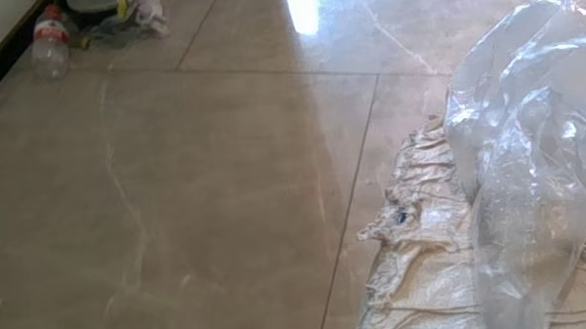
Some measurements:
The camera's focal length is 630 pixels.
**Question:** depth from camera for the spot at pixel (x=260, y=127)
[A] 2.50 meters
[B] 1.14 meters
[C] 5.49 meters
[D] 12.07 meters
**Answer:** B

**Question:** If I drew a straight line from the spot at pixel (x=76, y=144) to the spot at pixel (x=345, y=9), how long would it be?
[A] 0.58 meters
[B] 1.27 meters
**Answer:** A

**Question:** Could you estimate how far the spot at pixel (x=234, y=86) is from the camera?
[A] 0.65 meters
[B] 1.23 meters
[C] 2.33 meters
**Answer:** B

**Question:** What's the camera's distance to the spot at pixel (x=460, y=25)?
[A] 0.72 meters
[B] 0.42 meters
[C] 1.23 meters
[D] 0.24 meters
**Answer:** C

